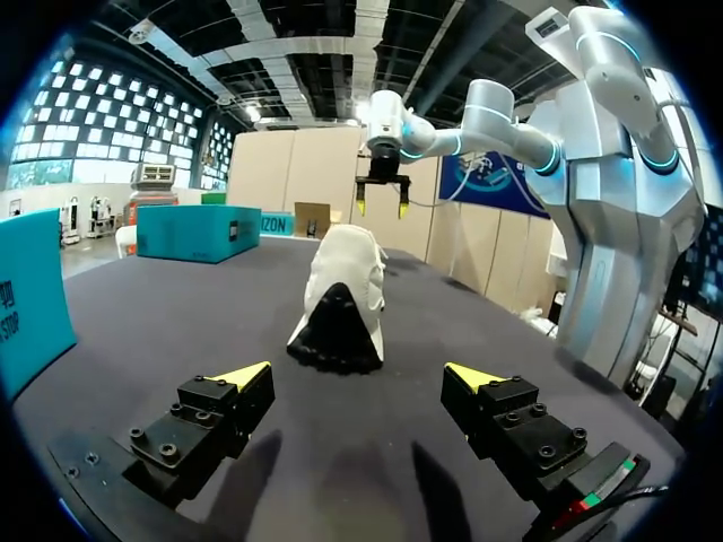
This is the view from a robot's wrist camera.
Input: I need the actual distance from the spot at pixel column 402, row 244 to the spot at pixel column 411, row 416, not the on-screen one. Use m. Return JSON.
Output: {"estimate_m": 2.311}
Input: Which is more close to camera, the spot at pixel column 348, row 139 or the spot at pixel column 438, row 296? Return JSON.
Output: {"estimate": "spot at pixel column 438, row 296"}
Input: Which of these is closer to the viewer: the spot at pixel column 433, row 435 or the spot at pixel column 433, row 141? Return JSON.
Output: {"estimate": "spot at pixel column 433, row 435"}
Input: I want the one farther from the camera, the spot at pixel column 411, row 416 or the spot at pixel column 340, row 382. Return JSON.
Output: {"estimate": "spot at pixel column 340, row 382"}
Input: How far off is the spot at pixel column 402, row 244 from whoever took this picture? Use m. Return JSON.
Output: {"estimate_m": 2.389}
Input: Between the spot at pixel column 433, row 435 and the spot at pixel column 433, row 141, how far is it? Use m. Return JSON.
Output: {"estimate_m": 0.694}
